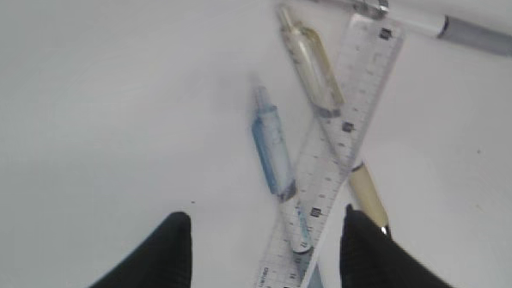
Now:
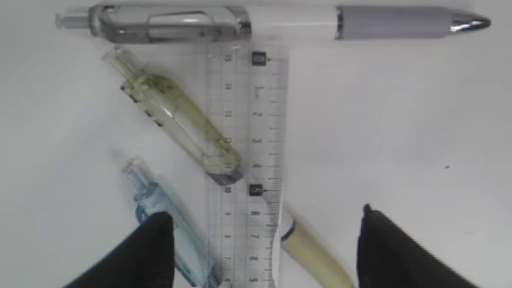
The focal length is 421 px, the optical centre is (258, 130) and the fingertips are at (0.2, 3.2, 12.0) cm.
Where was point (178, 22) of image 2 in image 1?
out of view
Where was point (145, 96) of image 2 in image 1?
[296, 39]
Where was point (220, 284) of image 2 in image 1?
[295, 194]
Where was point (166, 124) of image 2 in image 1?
[302, 63]
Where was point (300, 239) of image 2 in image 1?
[363, 176]
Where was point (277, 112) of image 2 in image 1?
[383, 74]
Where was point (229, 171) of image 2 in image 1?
[333, 108]
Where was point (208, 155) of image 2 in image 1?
[323, 92]
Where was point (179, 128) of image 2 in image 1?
[311, 68]
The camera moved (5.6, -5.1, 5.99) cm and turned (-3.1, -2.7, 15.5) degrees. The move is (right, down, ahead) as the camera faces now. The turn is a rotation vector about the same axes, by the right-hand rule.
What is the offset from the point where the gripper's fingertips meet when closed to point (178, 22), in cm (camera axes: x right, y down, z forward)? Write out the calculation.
In image 1: out of view, so can't triangulate
Depth by eye: about 14.1 cm
Right of the camera = (x - centre x) * depth / focal length = (178 - 258) * 14.1 / 421 = -2.7 cm
Down from the camera = (y - centre y) * depth / focal length = (22 - 130) * 14.1 / 421 = -3.6 cm
From the fingertips = (right, down, depth) - fingertips = (-2.7, -3.6, 14.1) - (0.2, 3.2, 12.0) = (-2.9, -6.8, 2.1) cm
If I closed now, would that point be between the fingertips? no
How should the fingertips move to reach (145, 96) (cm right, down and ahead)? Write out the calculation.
In image 1: (296, 39)
Lens distortion: small
Corrected for the turn = (296, 39) rotated by (3.1, 2.7, -15.5) degrees = (287, 5)
Shift in x = 287 - 145 = 142 px
Pixels from centre = 287 - 258 = 29 px
Depth = (focal length * move right - pixels from centre * move ahead) / shift = (421 * 5.6 - 29 * 5.99) / 142 = (2357.6 - 173.71) / 142 = 2183.89 / 142 = 15.4 cm
Right of the camera = (x - centre x) * depth / focal length = (145 - 258) * 15.4 / 421 = -4.1 cm
Down from the camera = (y - centre y) * depth / focal length = (96 - 130) * 15.4 / 421 = -1.2 cm
From the fingertips = (right, down, depth) - fingertips = (-4.1, -1.2, 15.4) - (0.2, 3.2, 12.0) = (-4.3, -4.4, 3.4) cm
If I closed now, would that point be between the fingertips? no
